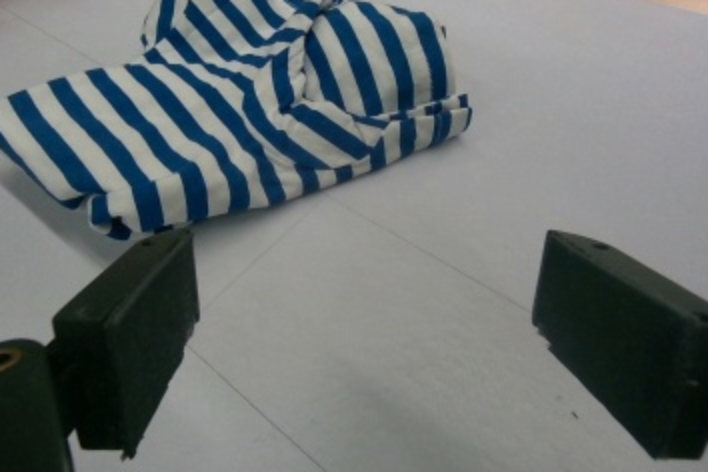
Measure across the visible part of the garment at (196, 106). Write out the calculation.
Real size ≈ 20.3 cm
Opposite edges: (23, 166), (437, 24)
Size in pixels = √((437 - 23)² + (166 - 24)²) = 438 px
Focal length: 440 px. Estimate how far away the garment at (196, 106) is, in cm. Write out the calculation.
Depth = focal length · real size / size in pixels = 440 · 20.3 / 438 = 20.4 cm
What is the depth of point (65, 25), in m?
0.32
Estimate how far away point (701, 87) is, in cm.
26.0
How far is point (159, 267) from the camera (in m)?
0.08
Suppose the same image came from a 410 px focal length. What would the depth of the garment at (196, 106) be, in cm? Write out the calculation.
Depth = focal length · real size / size in pixels = 410 · 20.3 / 438 = 19.0 cm
